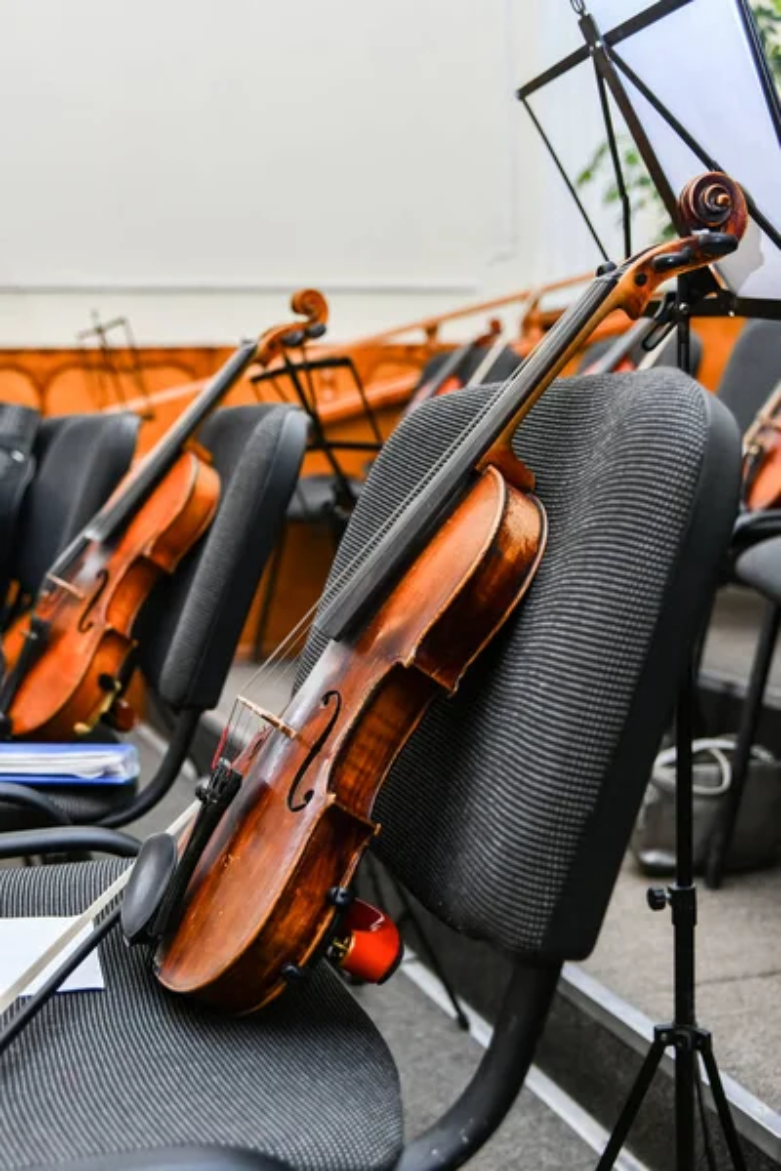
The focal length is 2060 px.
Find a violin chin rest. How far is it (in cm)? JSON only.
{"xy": [147, 887], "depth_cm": 109.0}
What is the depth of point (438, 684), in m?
1.05
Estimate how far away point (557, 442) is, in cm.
111.1
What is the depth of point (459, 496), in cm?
106.9
